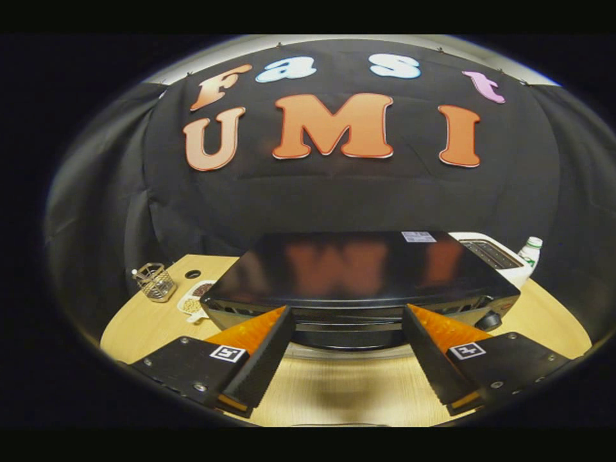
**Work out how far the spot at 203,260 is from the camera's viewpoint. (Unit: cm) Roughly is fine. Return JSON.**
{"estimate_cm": 79}

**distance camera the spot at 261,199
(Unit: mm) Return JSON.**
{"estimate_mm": 730}

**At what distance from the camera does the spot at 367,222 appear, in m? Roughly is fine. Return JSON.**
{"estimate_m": 0.69}

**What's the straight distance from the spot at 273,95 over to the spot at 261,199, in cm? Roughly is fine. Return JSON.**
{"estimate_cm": 43}

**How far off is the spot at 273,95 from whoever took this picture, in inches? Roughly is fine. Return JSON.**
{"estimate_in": 22}

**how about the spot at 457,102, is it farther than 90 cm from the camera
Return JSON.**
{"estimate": false}

